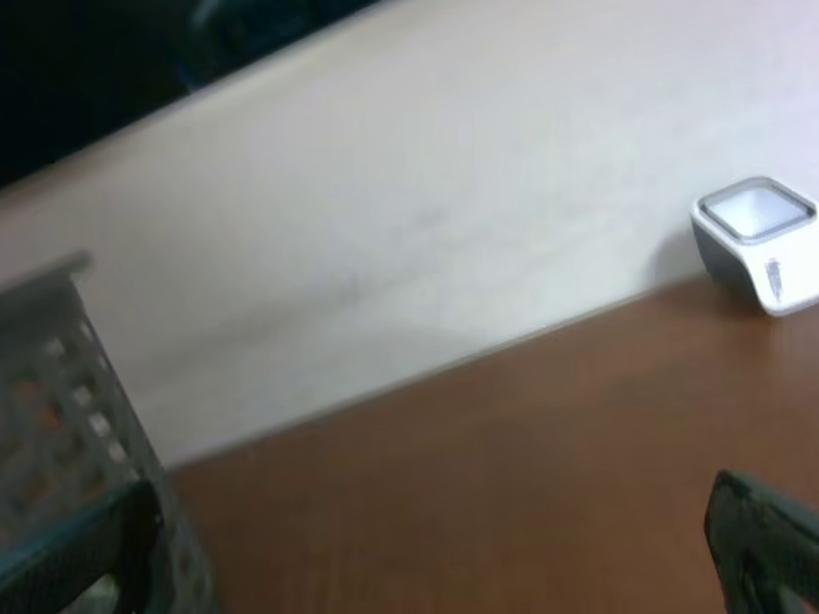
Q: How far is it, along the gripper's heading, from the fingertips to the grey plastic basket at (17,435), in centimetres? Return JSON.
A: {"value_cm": 15.4}
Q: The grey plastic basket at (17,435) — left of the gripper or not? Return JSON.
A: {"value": true}
